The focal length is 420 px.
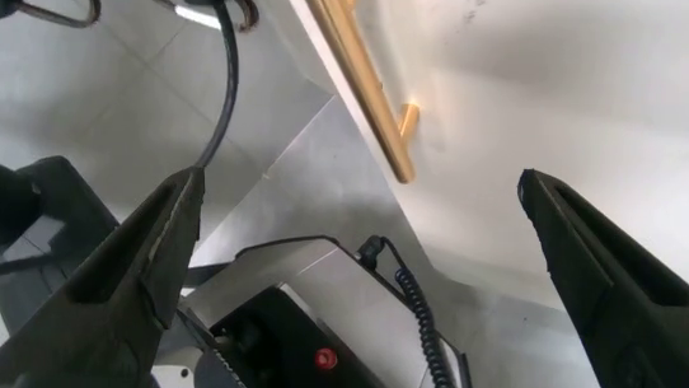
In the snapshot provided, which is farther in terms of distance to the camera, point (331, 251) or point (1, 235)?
point (331, 251)

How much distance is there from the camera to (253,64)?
2.592 feet

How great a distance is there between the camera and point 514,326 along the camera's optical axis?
2.298 ft

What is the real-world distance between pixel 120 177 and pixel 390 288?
20.58 inches

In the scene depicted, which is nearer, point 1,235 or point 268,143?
point 1,235

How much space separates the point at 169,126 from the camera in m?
0.744

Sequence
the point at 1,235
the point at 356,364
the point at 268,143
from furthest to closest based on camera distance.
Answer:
the point at 268,143 → the point at 356,364 → the point at 1,235

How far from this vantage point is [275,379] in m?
0.653

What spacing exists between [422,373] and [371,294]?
0.486ft

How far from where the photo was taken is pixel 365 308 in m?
0.711

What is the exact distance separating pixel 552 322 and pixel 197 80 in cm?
73.0

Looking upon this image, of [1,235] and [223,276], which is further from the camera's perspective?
[223,276]

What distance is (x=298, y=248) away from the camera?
750 mm

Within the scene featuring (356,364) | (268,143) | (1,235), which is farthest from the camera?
(268,143)

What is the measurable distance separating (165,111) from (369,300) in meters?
0.487

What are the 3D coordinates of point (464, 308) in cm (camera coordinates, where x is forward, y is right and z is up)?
(73.7, 21.1, -20.1)

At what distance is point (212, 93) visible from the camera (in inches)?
30.16

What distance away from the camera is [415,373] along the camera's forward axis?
0.672 meters

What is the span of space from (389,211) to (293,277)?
0.239 metres

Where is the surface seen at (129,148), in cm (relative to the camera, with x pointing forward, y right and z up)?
(71.3, -37.9, 8.1)

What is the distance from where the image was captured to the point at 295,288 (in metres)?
0.732

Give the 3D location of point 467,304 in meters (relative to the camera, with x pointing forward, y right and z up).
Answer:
(0.738, 0.215, -0.195)

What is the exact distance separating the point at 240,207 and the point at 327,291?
0.366m
